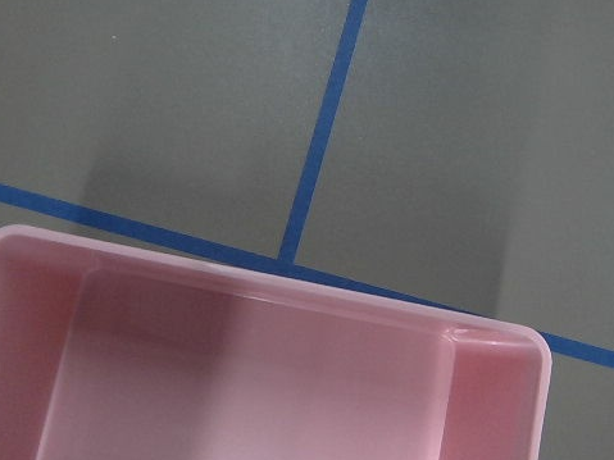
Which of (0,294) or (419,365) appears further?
(419,365)

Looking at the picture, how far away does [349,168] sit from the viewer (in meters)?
0.364

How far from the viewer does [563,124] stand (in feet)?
1.223

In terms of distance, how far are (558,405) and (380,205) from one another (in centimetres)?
16.2

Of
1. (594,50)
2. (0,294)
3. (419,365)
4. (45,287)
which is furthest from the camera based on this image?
(594,50)

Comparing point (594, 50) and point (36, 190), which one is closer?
point (36, 190)

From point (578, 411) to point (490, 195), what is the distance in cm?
14.2

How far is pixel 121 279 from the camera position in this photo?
1.139 feet

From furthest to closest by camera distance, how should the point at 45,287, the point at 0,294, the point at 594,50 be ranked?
the point at 594,50 → the point at 45,287 → the point at 0,294

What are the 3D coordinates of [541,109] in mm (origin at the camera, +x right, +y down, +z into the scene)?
(151, -78, 373)

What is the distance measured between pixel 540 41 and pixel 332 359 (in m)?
0.244

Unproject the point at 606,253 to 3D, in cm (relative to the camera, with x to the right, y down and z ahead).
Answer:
(18.9, 1.5, 36.5)

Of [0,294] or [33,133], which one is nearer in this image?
[0,294]

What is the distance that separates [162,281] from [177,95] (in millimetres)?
113

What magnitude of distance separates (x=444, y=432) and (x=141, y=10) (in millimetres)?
313

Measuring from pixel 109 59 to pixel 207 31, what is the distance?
2.41 inches

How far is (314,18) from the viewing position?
373 millimetres

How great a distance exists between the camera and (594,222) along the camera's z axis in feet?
1.204

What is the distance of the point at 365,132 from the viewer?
0.366 meters

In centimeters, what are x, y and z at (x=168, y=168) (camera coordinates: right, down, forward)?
(-8.3, -3.7, 35.8)

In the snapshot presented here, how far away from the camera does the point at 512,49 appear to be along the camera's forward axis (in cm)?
37.7

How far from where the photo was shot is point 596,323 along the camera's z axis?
360 millimetres

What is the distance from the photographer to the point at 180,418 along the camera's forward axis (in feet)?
1.119
